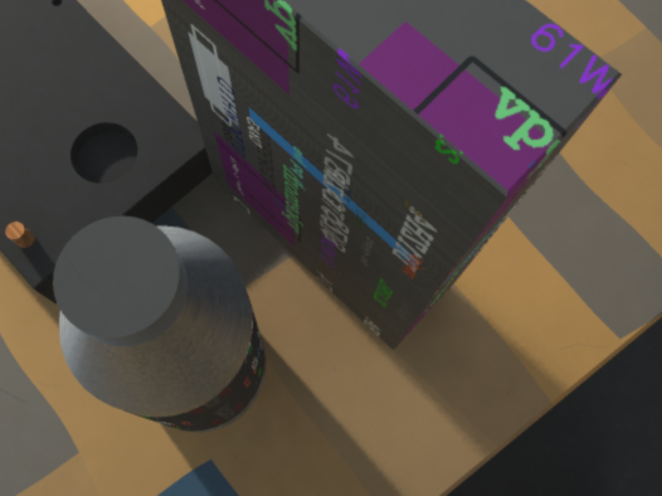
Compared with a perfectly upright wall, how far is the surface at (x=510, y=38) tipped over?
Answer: about 90°
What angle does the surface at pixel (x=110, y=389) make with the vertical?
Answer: about 26°
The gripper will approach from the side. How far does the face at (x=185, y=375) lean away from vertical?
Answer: about 26°
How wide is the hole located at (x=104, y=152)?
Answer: about 3 centimeters
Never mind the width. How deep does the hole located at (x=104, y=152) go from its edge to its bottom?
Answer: about 1 centimeter
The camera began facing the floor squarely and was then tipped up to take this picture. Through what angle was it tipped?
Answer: about 16°
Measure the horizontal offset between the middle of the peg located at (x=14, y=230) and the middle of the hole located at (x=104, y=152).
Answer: about 5 centimeters
